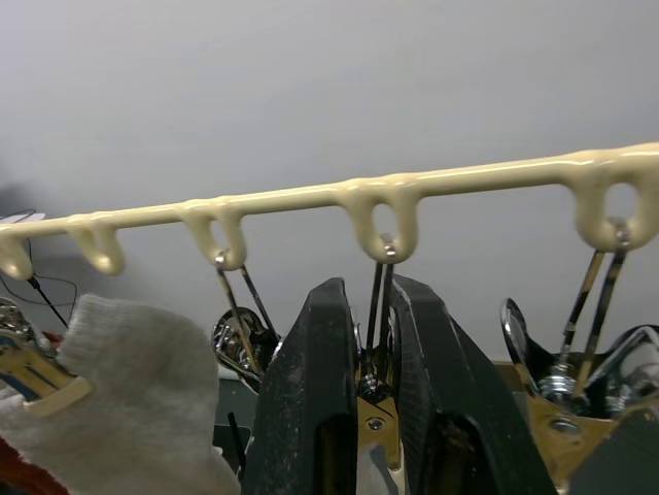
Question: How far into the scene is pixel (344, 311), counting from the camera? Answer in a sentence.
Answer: Along the camera's viewing axis, pixel (344, 311) is 3.2 inches out.

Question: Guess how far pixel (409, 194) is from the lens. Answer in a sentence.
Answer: The z-distance from the camera to pixel (409, 194) is 4.0 inches.

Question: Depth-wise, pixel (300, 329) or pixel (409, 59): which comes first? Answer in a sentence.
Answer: Comparing pixel (300, 329) and pixel (409, 59), the smaller distance from the camera belongs to pixel (300, 329).

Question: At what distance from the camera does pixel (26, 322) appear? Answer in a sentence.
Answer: The scene depth at pixel (26, 322) is 6.1 inches.

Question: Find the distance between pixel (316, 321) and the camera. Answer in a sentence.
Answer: Relative to the camera, pixel (316, 321) sits at a depth of 3.1 inches.

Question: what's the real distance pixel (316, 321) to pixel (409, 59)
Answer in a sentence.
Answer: Going straight from pixel (316, 321) to pixel (409, 59) covers 25.9 inches.

